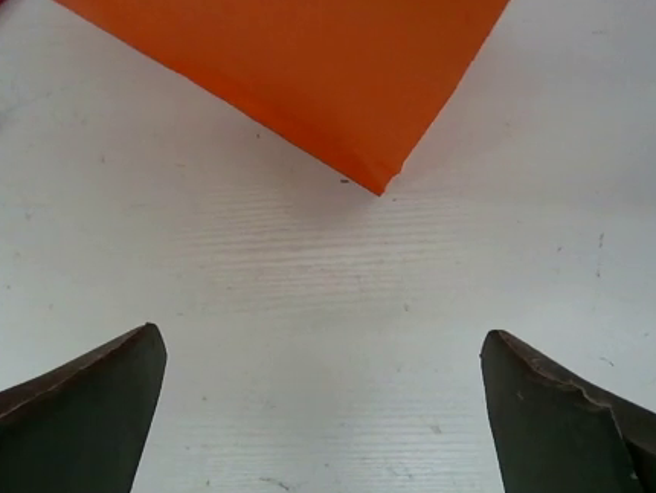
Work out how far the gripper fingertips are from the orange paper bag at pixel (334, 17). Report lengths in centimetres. 8.8
